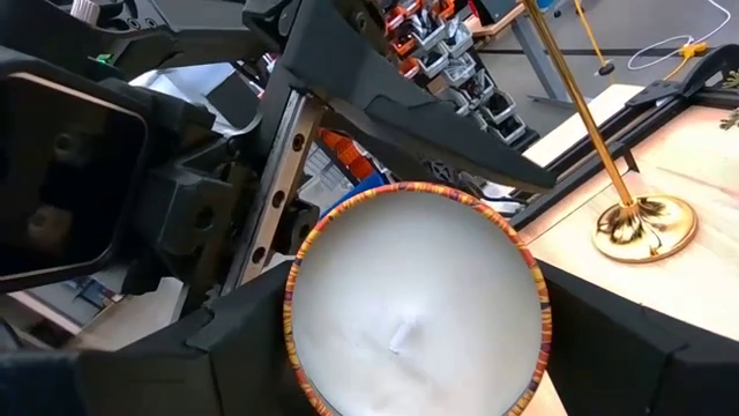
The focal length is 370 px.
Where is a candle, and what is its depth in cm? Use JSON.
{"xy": [413, 324], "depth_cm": 8.3}
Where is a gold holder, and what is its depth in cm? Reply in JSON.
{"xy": [648, 225], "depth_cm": 26.9}
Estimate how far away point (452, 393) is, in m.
0.081
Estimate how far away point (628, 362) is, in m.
0.065
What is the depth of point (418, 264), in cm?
8.3
